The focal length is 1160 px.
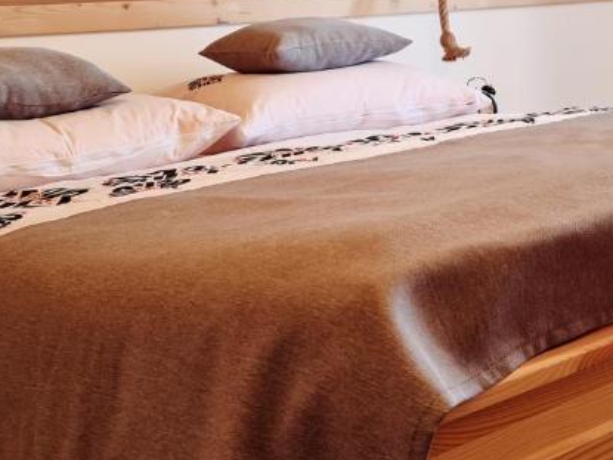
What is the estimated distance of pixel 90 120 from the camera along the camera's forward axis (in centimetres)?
242

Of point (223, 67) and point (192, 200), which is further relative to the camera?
point (223, 67)

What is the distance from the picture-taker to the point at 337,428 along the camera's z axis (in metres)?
0.93

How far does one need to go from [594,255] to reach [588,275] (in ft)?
0.07

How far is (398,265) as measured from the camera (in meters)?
1.00

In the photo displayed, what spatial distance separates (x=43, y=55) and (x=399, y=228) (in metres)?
1.57

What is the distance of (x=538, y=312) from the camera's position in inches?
41.0

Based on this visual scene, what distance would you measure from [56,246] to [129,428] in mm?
396

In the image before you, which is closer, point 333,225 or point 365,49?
point 333,225

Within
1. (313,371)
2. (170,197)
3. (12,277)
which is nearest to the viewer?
(313,371)

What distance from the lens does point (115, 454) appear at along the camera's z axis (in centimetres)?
119

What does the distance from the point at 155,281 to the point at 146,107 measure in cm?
134

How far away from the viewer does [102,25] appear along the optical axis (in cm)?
305

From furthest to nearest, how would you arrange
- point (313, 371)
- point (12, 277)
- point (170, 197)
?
point (170, 197) > point (12, 277) > point (313, 371)

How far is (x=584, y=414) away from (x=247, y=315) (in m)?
0.32

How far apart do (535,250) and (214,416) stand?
1.06ft

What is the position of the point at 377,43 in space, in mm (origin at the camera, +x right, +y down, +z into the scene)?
(183, -479, 3004)

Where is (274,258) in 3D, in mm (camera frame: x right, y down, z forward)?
(-30, 27, 1123)

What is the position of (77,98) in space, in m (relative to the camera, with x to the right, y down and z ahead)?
(-0.46, -0.27, 2.46)

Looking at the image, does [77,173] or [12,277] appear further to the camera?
[77,173]

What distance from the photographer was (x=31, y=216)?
6.01 ft

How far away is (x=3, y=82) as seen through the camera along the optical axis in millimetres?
2353

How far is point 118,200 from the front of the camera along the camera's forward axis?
1902mm
